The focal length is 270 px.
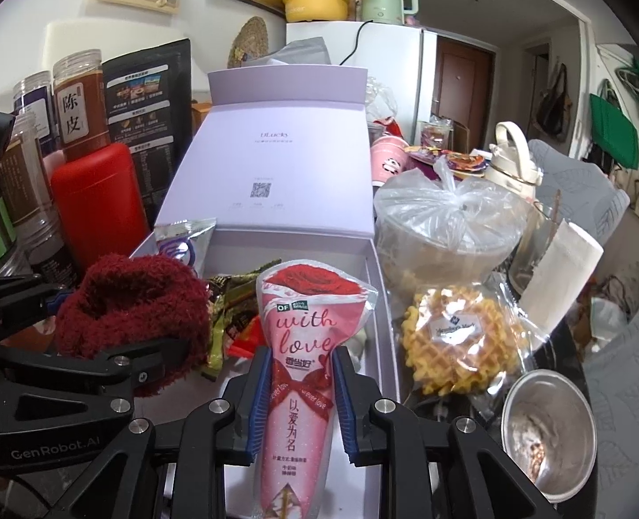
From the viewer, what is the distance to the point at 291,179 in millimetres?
267

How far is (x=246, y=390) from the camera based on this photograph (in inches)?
3.30

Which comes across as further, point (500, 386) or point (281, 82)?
point (281, 82)

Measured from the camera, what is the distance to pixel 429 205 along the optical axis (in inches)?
8.57

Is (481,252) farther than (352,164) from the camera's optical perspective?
No

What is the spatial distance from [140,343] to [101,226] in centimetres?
18.7

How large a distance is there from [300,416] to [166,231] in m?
0.216

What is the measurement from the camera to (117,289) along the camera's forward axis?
11.2 centimetres

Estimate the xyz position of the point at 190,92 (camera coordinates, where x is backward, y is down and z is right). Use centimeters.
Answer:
(-26.7, -21.4, -15.6)

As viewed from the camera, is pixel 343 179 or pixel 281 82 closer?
pixel 343 179

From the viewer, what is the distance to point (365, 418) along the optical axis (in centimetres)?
7.2

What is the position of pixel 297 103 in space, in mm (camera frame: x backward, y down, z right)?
(-331, -216, -27)

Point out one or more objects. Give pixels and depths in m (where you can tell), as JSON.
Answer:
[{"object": "paper roll", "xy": [560, 263]}, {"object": "steel cup", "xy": [549, 435]}, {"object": "wrapped waffle", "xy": [458, 342], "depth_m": 0.167}, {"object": "tied plastic bag", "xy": [449, 228], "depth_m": 0.199}]

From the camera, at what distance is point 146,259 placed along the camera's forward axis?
0.123 meters

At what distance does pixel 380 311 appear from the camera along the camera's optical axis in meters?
0.186

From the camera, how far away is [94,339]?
8.8 centimetres

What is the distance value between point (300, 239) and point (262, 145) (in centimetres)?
13.1

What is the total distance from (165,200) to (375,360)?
0.259m
